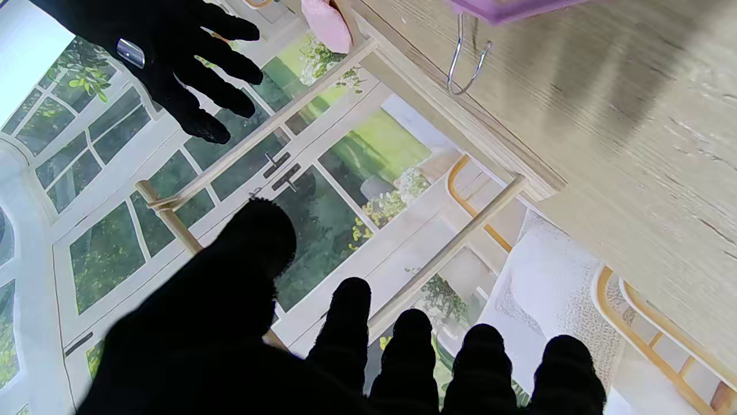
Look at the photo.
Q: From the camera, how far is point x=478, y=83?
A: Around 0.275 meters.
Q: Length of the straight line joining point x=557, y=302 and point x=573, y=61?
A: Around 0.392 meters, point to point.
Q: Nearer to camera: point x=573, y=61, or point x=498, y=300?
A: Should be point x=573, y=61.
Q: What's the distance from my viewpoint to point x=160, y=244?
A: Approximately 0.658 meters.
Q: Of point x=554, y=297 and point x=116, y=294, which one is farther from the camera?
A: Point x=116, y=294 lies farther out.
Q: Say the depth of point x=557, y=302.
A: I'd estimate 0.464 meters.
Q: Kindly provide the distance between point x=498, y=300 and point x=478, y=83.
A: Somewhere around 0.347 meters.
